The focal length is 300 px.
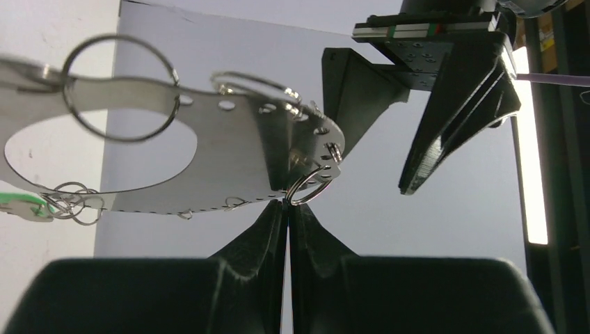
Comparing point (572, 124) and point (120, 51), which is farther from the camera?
point (572, 124)

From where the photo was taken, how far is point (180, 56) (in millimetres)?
790

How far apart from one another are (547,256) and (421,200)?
1617 millimetres

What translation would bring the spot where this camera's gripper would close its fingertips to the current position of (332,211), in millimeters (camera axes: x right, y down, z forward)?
(104, 97, 631)

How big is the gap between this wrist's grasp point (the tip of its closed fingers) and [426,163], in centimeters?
7.6

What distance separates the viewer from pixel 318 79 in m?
0.872

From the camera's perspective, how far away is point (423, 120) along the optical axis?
153 mm

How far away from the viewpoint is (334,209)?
0.782 m

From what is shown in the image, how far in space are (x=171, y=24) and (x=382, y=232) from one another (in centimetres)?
78.4

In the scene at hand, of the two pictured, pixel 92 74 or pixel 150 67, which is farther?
pixel 150 67

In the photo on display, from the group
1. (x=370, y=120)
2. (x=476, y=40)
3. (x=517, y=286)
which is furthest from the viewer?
(x=370, y=120)

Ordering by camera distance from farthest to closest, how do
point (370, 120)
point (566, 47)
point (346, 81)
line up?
point (566, 47), point (370, 120), point (346, 81)

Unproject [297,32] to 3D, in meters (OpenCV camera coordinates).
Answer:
(0.013, -0.391, 0.878)

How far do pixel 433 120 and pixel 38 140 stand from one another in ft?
1.617

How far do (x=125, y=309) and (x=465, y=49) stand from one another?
0.169 m

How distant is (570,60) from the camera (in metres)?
2.022

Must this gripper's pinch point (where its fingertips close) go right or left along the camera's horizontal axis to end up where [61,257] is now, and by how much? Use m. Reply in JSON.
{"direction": "left", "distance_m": 0.371}

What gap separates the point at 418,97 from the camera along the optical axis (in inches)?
34.76

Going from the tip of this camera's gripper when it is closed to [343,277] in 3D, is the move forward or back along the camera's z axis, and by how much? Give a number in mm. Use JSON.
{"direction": "back", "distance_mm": 117}

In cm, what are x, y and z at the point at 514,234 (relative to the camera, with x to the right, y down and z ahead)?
(66.7, 20.4, 89.9)

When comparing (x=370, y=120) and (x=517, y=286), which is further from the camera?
(x=370, y=120)

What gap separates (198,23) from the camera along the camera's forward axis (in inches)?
32.02

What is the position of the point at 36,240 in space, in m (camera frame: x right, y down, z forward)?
(-0.354, 0.102, 0.412)

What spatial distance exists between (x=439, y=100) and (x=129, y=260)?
154 mm

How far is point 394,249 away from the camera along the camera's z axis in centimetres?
79.6

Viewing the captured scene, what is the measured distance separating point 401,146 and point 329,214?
283mm

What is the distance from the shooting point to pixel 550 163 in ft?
6.292
